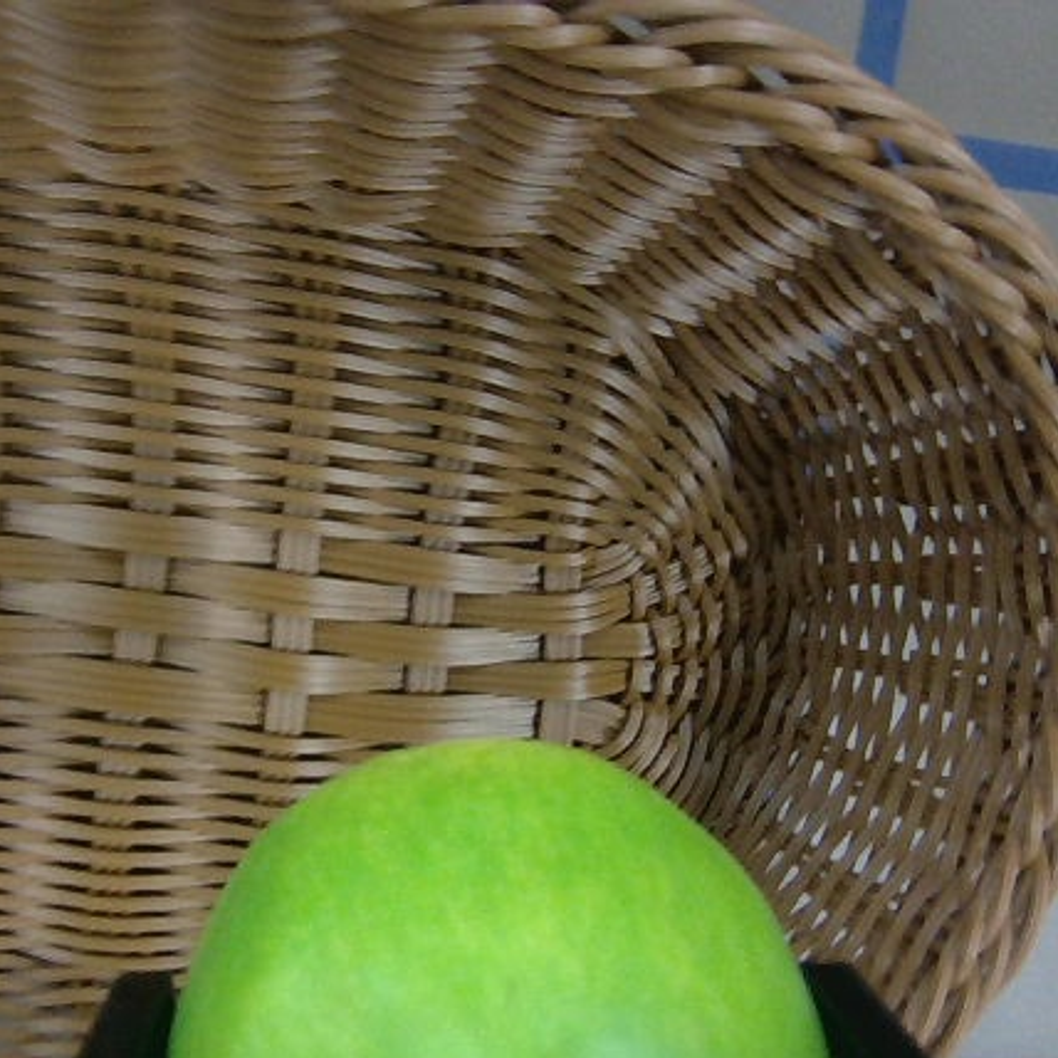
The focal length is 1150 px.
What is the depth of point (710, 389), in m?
0.259
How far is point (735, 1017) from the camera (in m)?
0.131
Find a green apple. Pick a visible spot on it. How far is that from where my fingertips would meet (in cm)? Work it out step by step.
Where the fingertips would meet: at (478, 1010), depth ≈ 16.0 cm
Green apple: at (483, 965), depth ≈ 13.1 cm
Ahead = object depth - fingertip depth = 13.1 - 16.0 = -2.9 cm
Right of the fingertips ≈ -0.2 cm
Down from the fingertips ≈ -1.6 cm
Total distance = sqrt(ahead^2 + right^2 + down^2) = sqrt((-2.9)^2 + (-0.2)^2 + (-1.6)^2) = 3.3 cm
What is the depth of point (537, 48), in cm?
17.7
